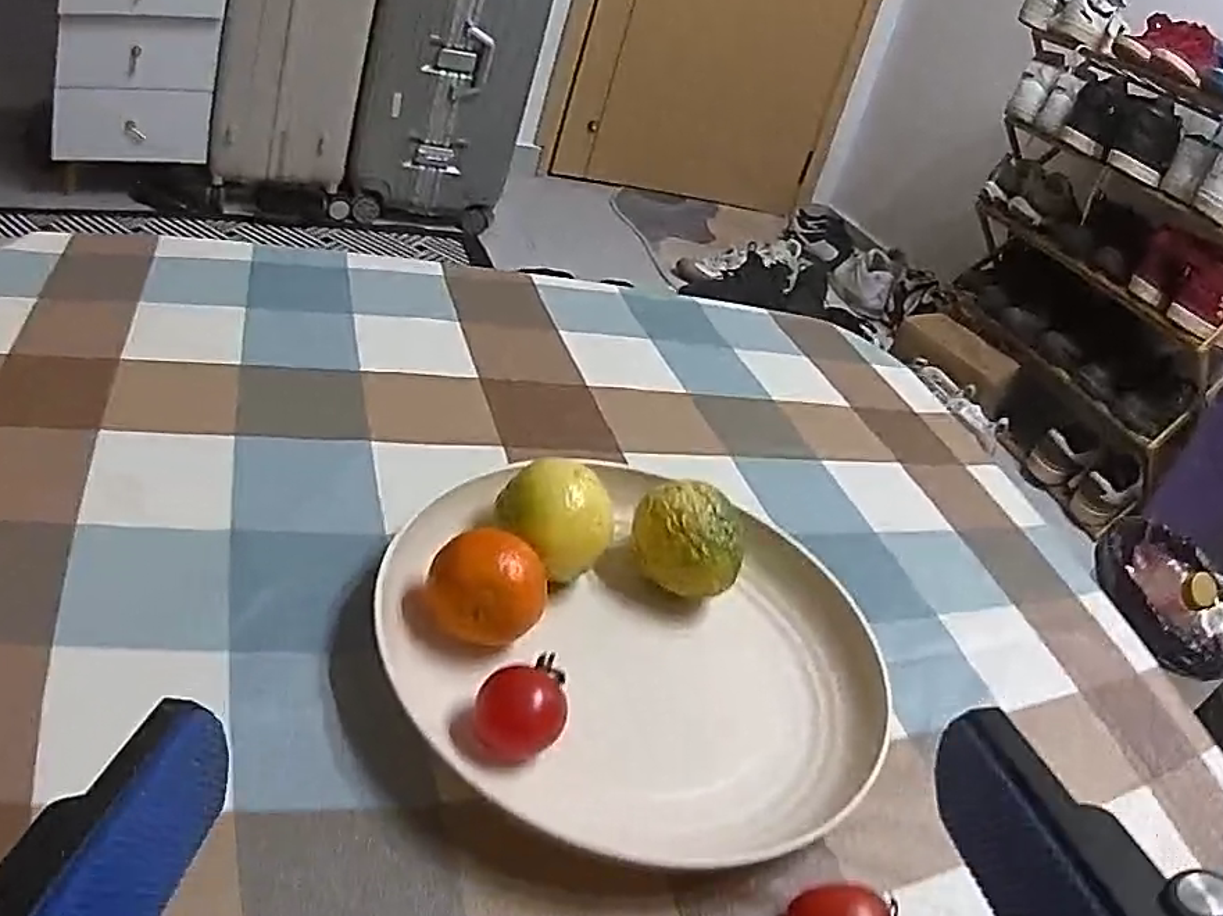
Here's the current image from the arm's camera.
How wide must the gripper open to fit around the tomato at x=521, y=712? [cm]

Roughly 3.3 cm

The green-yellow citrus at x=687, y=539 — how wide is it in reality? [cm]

Roughly 4.7 cm

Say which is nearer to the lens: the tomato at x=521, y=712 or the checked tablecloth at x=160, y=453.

The tomato

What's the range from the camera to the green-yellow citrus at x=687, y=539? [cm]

Roughly 33.9 cm

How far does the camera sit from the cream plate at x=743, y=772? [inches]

Roughly 11.6 in

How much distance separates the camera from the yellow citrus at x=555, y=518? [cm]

Roughly 32.4 cm

